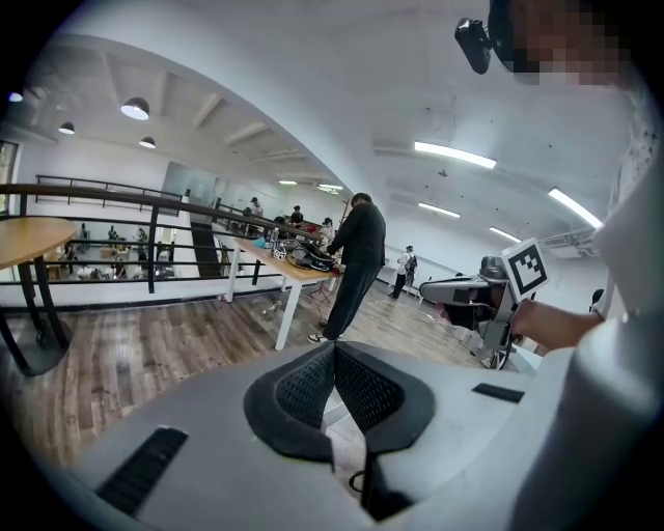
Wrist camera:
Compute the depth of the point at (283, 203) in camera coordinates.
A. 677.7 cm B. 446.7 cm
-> A
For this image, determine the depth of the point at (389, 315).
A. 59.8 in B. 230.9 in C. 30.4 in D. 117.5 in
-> D
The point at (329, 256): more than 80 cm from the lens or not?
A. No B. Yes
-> B
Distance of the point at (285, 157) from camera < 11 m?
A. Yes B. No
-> A
